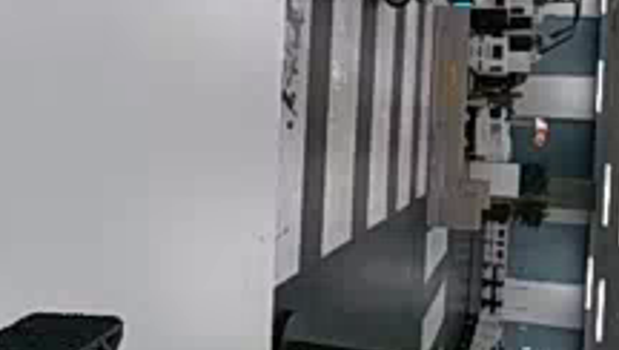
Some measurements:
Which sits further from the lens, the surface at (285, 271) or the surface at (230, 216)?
the surface at (285, 271)

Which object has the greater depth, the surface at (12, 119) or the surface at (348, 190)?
the surface at (348, 190)

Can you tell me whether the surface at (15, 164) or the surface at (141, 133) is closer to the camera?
the surface at (15, 164)

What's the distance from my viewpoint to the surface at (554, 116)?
approximately 433.6 inches

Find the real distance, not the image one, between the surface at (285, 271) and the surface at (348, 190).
approximately 38.0 inches

